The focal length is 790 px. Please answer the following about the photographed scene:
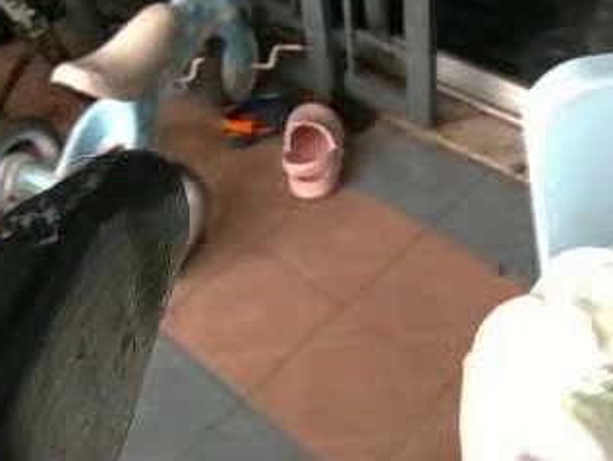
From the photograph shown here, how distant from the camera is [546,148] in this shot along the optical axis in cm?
41.2

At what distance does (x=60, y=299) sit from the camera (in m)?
0.069

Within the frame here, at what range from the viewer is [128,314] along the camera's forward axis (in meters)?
0.085

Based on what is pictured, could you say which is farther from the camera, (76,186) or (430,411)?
(430,411)

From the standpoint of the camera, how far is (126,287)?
0.274ft

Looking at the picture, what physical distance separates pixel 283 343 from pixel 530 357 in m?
0.762

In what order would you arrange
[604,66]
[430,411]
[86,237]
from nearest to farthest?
[86,237] < [604,66] < [430,411]

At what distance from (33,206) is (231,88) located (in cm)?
132.6

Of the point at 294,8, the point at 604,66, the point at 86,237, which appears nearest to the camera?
the point at 86,237

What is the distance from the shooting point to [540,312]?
0.362 meters

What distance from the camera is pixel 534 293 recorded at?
1.258 ft

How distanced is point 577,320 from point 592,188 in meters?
0.114

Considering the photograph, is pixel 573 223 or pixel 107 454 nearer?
pixel 107 454

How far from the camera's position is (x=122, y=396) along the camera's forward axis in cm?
8.6

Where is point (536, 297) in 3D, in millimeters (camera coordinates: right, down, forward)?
(112, 32, 378)

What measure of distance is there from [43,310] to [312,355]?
1019 mm

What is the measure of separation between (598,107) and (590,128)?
13mm

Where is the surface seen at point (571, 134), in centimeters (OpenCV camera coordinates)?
(14.2, -5.1, 40.6)

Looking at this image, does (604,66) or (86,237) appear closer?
(86,237)

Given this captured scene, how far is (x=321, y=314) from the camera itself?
1112 millimetres

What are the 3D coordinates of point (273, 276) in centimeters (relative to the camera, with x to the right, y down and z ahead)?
(-4.6, 6.4, 116.9)

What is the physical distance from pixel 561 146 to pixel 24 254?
0.378 metres

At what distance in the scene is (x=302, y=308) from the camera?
1125 mm
